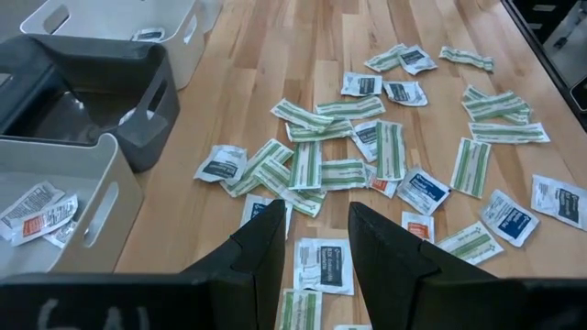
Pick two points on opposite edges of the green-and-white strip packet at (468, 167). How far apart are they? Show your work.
Physical span ≈ 3.5 cm
Edge pixels: (455, 164), (485, 171)
Span in pixels = sqrt((485 - 455)^2 + (171 - 164)^2) = 31 px
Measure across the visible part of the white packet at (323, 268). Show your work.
Physical span ≈ 4.8 cm
Edge pixels: (323, 292), (325, 239)
Span in pixels = sqrt((325 - 323)^2 + (292 - 239)^2) = 53 px
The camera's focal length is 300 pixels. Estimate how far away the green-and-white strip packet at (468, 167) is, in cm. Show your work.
Depth = focal length * physical span / span in pixels = 300 * 3.5 / 31 = 33.9 cm
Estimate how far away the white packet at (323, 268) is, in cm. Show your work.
Depth = focal length * physical span / span in pixels = 300 * 4.8 / 53 = 27.2 cm
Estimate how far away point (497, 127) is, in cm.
38.4
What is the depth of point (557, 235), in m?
0.301
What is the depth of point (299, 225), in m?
0.304
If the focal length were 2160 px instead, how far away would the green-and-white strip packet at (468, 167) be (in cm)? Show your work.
Depth = focal length * physical span / span in pixels = 2160 * 3.5 / 31 = 243.9 cm
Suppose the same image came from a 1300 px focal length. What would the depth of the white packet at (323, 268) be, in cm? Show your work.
Depth = focal length * physical span / span in pixels = 1300 * 4.8 / 53 = 117.7 cm
